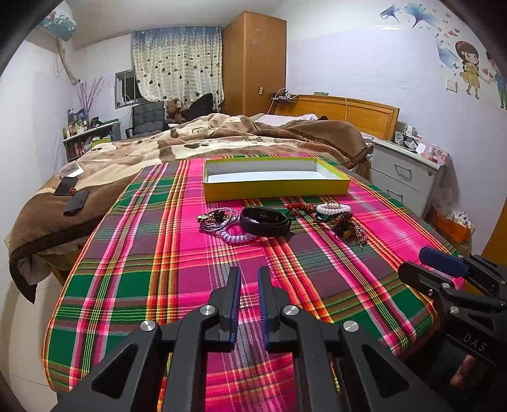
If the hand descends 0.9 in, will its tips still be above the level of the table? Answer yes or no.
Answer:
yes
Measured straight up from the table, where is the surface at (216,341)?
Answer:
3.0 in
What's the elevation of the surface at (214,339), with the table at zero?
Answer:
3.0 in
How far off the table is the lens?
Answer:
5.9 in
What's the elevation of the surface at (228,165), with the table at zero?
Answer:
0.7 in
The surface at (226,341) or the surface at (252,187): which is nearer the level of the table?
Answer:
the surface at (252,187)
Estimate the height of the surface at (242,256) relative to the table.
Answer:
0.0 in
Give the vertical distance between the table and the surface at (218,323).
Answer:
2.9 in
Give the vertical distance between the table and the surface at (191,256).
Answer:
0.0 in
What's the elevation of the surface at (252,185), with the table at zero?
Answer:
1.0 in
